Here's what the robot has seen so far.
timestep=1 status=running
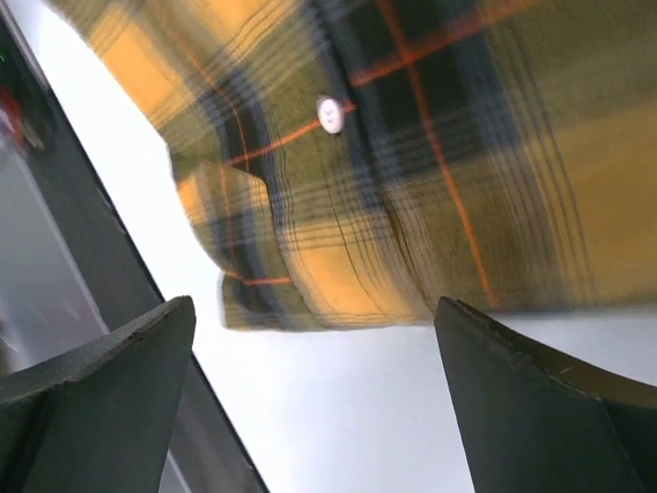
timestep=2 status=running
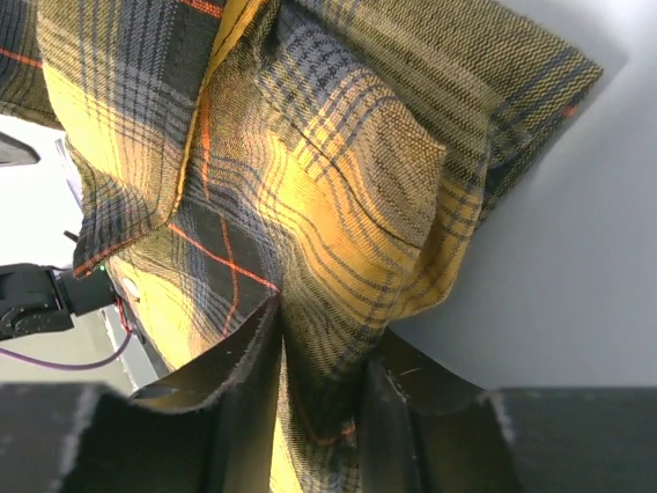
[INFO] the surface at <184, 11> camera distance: 4.3 inches
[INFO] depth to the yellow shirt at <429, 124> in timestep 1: 6.4 inches
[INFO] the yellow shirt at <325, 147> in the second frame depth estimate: 3.8 inches
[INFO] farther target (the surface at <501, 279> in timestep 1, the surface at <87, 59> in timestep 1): the surface at <87, 59> in timestep 1
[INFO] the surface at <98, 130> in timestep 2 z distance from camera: 5.4 inches
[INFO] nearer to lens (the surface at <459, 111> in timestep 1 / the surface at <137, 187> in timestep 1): the surface at <459, 111> in timestep 1
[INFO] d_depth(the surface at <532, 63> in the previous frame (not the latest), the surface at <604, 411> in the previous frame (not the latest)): 3.1 inches
